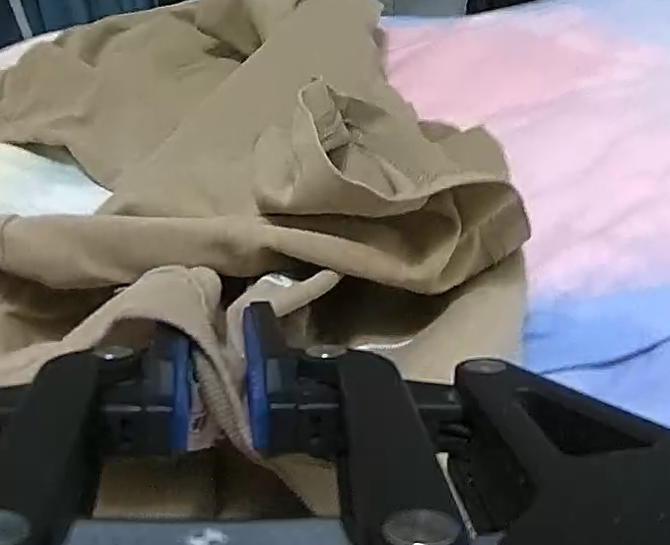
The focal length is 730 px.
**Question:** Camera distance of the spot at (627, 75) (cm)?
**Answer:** 52.4 cm.

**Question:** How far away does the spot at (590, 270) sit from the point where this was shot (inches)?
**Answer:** 14.4 in.

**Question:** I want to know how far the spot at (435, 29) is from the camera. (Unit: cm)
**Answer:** 63.1 cm.

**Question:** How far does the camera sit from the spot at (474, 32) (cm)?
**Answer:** 61.2 cm.

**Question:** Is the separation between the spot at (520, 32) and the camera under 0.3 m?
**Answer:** No.

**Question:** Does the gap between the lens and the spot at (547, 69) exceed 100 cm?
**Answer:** No.

